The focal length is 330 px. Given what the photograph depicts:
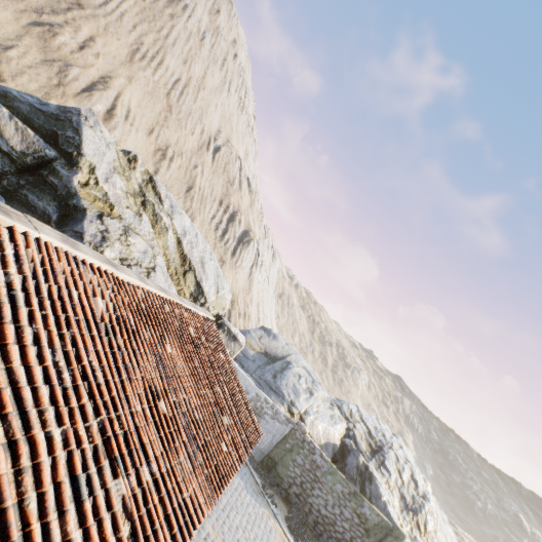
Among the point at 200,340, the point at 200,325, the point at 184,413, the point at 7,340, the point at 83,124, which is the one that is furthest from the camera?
the point at 83,124

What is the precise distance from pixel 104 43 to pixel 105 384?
142ft

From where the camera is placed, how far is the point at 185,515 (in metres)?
4.09

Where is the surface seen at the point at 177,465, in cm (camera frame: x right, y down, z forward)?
(-137, 283, 452)

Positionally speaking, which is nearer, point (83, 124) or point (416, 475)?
point (83, 124)

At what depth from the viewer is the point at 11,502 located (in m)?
2.18

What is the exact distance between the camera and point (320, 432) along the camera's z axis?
19257 millimetres

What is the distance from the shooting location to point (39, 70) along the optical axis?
27.0 metres

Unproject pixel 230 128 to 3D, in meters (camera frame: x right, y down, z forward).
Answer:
(-7.66, -25.74, 61.48)

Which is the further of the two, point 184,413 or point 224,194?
point 224,194

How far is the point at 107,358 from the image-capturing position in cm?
424

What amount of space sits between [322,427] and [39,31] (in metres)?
39.1

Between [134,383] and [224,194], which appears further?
[224,194]

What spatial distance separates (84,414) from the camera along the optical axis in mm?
3366

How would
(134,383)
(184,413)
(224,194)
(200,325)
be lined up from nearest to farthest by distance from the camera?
(134,383) < (184,413) < (200,325) < (224,194)

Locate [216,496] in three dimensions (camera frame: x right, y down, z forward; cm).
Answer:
(-93, 376, 519)

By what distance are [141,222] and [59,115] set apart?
5904 mm

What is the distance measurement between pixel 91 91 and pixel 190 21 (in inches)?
1197

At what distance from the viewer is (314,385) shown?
22.4 meters

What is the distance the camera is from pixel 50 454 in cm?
272

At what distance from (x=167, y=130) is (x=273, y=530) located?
42229 mm

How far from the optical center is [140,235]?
48.7ft

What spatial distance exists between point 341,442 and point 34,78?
36.3 m
